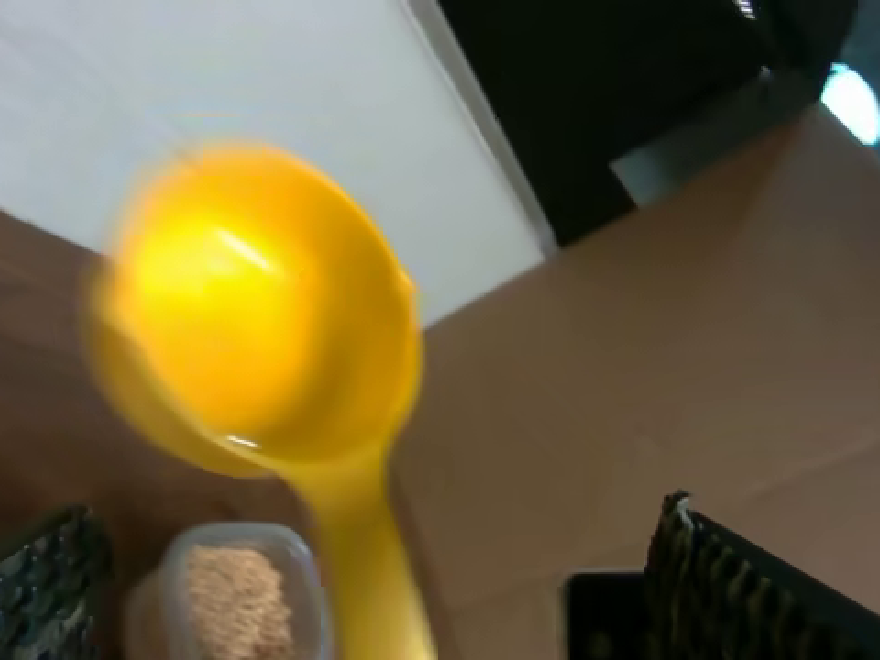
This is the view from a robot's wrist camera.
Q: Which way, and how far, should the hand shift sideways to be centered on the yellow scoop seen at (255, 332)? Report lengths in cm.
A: Around 2.6 centimetres left.
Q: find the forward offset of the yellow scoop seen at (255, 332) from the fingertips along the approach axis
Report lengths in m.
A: About 0.041 metres.
